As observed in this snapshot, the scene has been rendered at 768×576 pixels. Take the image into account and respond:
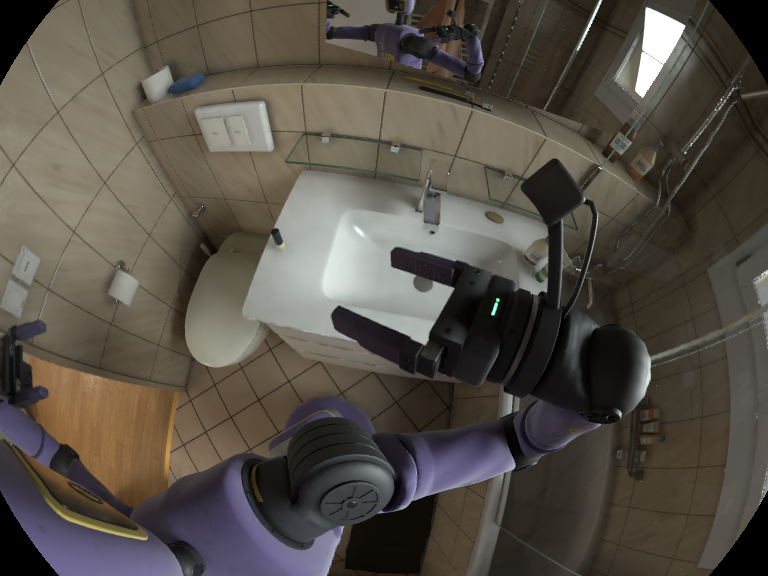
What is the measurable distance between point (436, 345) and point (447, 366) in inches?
0.79

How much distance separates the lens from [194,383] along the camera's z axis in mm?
1135

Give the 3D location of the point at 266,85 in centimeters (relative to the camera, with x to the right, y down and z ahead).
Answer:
(-29.6, -51.0, 47.4)

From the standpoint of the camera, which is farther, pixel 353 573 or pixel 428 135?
pixel 353 573

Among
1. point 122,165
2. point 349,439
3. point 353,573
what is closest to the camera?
point 349,439

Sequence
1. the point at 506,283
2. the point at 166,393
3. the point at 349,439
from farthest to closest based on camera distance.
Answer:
the point at 166,393 → the point at 349,439 → the point at 506,283

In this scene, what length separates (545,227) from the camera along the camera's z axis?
765mm

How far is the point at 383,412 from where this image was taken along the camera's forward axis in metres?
1.22

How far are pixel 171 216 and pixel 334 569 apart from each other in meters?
1.96

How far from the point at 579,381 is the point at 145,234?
1285 mm

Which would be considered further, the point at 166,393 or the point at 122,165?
the point at 166,393

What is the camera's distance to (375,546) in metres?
0.89

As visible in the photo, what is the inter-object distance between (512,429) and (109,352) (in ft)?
4.14

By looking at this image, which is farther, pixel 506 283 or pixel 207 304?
pixel 207 304

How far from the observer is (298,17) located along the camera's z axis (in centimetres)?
39.6

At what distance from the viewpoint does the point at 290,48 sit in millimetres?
486

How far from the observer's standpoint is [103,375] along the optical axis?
533mm

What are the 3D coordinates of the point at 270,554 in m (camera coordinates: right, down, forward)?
(-0.088, 0.206, 0.112)

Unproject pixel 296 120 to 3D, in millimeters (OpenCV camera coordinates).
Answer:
(-236, -452, 579)

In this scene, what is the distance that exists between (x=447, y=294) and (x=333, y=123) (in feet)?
1.86

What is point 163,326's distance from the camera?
93.4 centimetres

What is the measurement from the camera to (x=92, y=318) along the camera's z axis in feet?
1.64

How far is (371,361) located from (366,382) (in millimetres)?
411
